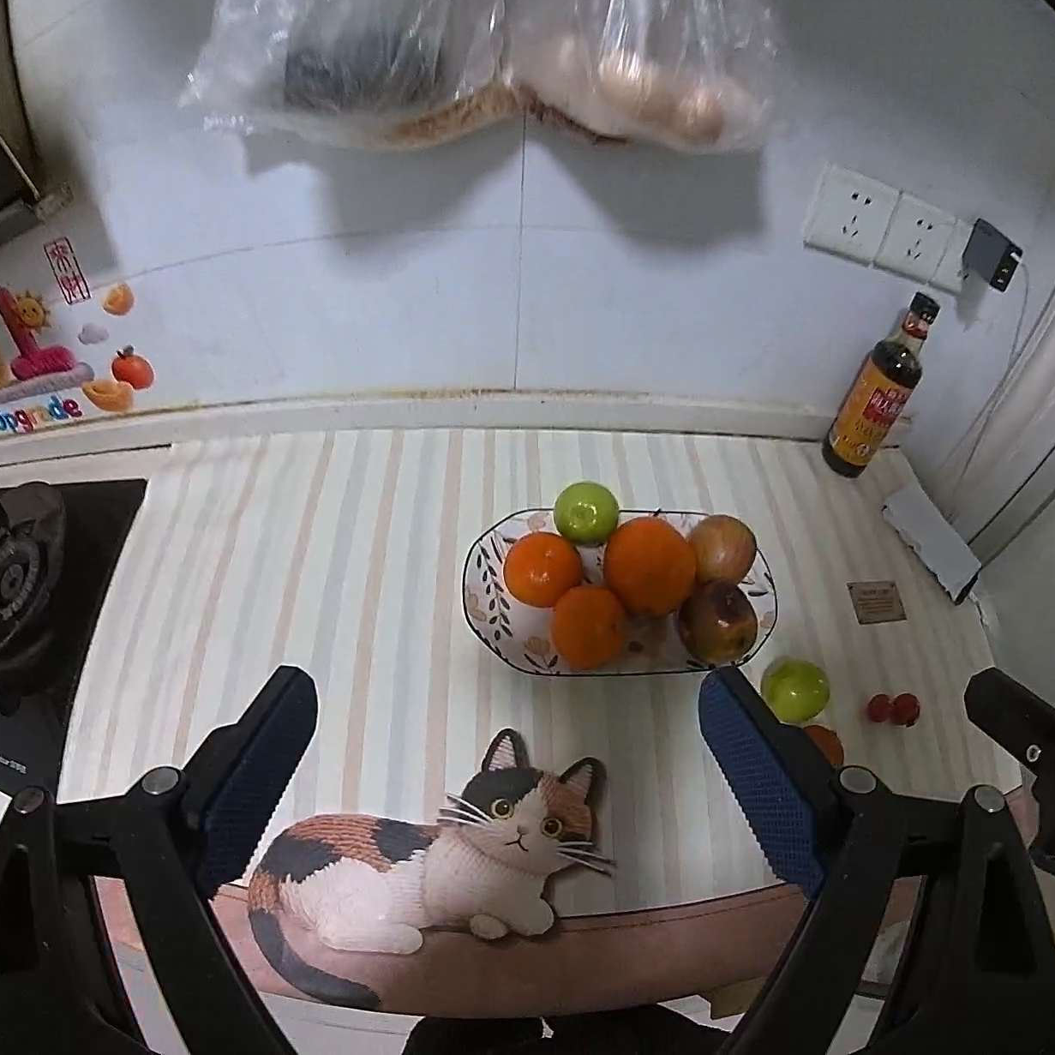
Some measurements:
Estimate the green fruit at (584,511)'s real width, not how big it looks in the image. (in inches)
about 2.1 inches

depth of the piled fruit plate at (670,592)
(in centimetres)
about 38.6 centimetres

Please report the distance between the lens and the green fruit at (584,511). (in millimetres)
about 416 millimetres

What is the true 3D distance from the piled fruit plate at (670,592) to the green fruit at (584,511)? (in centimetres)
about 9.4 centimetres

